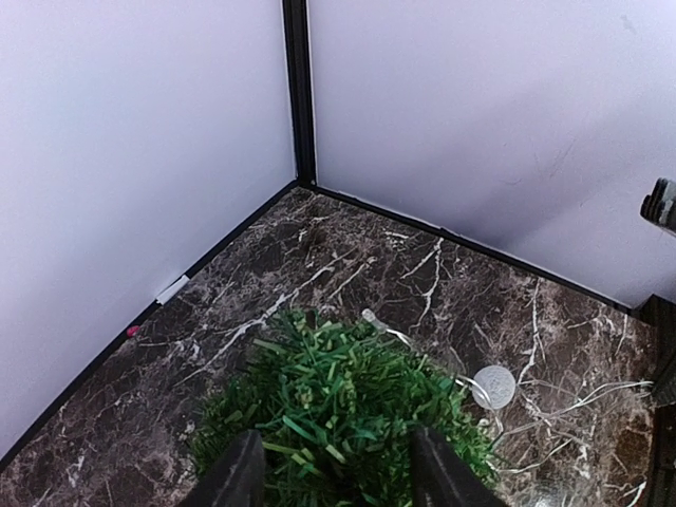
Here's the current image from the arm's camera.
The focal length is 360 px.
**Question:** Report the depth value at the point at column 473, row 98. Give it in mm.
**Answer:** roughly 477 mm

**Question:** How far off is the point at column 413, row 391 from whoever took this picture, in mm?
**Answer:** roughly 124 mm

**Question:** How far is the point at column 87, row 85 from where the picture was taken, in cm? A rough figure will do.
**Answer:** roughly 31 cm

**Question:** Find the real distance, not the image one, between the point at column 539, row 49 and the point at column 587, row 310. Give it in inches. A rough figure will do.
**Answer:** roughly 15 in

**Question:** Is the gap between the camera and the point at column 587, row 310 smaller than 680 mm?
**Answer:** yes

